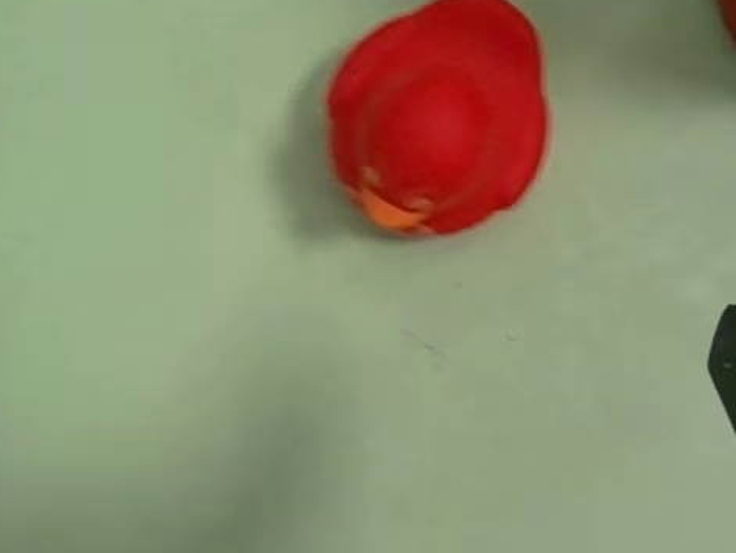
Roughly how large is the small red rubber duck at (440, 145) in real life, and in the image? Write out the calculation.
Actual size ~ 4.6 cm
Edges: (425, 6), (450, 232)
Apparent size = sqrt((450 - 425)**2 + (232 - 6)**2) = 227 px
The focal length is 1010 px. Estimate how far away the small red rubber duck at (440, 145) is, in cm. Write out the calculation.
Distance from the camera = focal length * actual size / apparent size = 1010 * 4.6 / 227 = 20.5 cm
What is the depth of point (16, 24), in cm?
23.3
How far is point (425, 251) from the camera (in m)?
0.226
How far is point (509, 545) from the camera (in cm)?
22.5
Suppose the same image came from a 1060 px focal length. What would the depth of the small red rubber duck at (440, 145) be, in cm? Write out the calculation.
Distance from the camera = focal length * actual size / apparent size = 1060 * 4.6 / 227 = 21.5 cm
